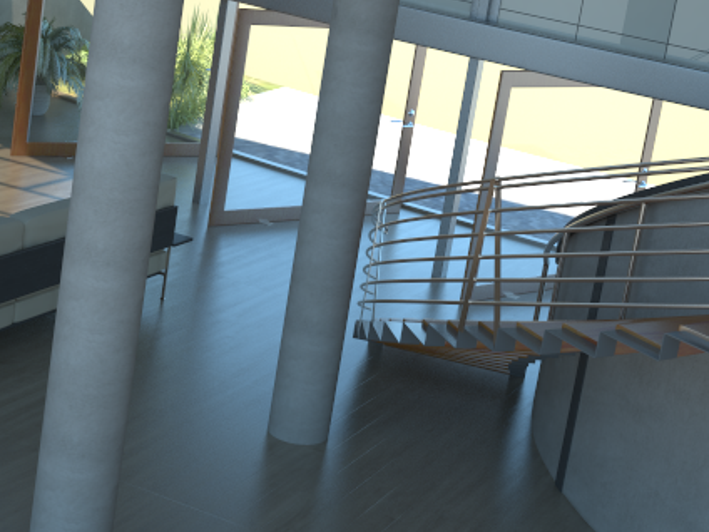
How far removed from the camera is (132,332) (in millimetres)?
6870

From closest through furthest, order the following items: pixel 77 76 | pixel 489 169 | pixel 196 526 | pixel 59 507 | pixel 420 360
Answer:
pixel 59 507, pixel 196 526, pixel 420 360, pixel 489 169, pixel 77 76

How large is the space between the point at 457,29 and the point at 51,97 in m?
4.59

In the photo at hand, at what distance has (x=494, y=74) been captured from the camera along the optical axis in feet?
80.4

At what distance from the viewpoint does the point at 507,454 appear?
950 centimetres

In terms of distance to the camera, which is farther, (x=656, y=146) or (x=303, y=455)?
(x=656, y=146)

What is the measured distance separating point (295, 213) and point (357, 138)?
5.35m

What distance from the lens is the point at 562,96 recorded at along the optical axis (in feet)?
40.6

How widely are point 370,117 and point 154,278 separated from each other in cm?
366

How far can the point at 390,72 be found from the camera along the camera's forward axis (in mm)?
14148

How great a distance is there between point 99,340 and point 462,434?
139 inches

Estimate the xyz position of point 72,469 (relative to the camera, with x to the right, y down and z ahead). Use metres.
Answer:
(-1.28, 0.92, 6.95)

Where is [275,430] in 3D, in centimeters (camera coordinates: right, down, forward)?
(-48, 100, 922)

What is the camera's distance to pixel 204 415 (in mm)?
9379

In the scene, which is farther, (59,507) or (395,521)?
(395,521)

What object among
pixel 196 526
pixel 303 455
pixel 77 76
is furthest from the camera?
pixel 77 76

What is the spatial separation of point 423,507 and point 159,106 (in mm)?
3180

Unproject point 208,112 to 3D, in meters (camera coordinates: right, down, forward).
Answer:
(-1.35, -1.42, 13.77)

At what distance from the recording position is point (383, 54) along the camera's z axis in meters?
8.54

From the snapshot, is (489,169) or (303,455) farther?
(489,169)

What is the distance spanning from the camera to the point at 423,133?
1881 cm

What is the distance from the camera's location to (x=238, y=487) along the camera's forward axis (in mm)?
8504

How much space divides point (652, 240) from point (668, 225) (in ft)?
6.74
